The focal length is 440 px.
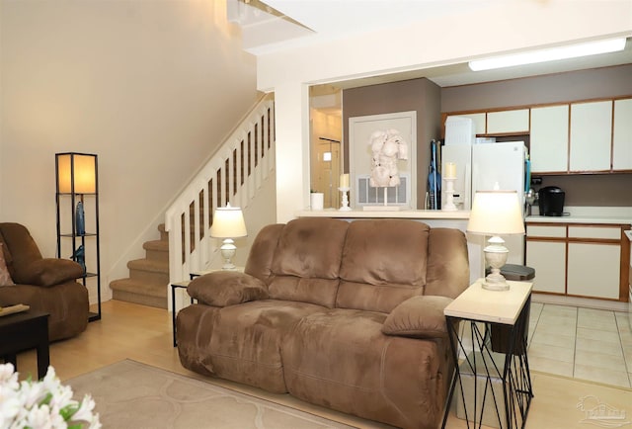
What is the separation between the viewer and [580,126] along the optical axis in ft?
16.6

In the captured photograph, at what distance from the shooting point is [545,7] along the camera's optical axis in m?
2.89

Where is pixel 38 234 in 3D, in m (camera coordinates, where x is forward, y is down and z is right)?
(4.49, 0.21, -2.82)

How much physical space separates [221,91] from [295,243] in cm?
405

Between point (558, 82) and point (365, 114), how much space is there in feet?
7.66

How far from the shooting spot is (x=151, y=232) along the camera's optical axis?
5672 millimetres

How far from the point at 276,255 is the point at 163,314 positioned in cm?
175

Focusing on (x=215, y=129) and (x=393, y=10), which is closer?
(x=393, y=10)

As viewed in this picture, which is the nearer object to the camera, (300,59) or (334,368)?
(334,368)

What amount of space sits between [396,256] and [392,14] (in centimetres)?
175

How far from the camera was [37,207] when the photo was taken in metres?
4.46

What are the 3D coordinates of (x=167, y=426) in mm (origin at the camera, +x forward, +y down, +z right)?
(2309, 1105, -775)

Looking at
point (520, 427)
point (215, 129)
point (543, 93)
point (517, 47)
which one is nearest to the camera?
point (520, 427)

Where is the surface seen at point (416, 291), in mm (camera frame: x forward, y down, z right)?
(2818, 487, 638)

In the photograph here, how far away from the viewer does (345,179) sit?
382cm

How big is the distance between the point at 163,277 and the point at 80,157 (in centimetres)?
156

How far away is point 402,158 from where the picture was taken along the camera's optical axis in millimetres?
3637

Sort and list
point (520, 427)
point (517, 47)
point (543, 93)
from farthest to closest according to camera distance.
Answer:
point (543, 93)
point (517, 47)
point (520, 427)

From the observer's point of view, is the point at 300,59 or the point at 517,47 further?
the point at 300,59

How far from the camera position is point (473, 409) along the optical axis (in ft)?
7.79

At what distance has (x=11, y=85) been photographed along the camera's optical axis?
4223 mm

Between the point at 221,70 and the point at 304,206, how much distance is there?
354 cm

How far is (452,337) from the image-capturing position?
86.4 inches
